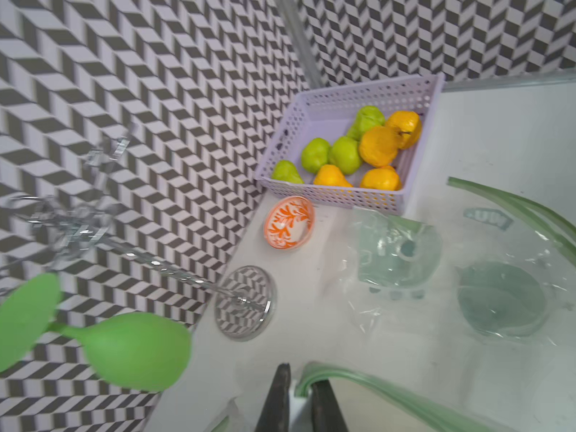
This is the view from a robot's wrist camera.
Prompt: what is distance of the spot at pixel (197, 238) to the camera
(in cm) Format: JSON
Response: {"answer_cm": 52.2}

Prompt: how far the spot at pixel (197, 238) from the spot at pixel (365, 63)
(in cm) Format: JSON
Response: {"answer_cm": 57.7}

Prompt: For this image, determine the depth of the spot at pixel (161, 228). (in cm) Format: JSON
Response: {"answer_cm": 46.2}

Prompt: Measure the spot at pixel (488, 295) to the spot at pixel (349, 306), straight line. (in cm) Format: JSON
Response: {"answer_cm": 19.0}

